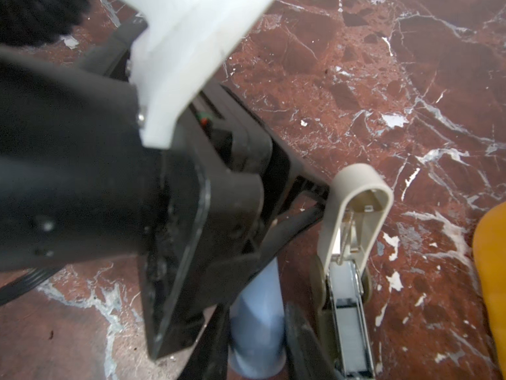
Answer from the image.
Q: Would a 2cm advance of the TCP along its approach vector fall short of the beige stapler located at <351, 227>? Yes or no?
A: yes
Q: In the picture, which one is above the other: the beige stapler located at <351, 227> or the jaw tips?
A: the beige stapler located at <351, 227>
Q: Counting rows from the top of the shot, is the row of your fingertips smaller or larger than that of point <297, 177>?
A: larger
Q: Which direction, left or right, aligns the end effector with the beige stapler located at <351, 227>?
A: right
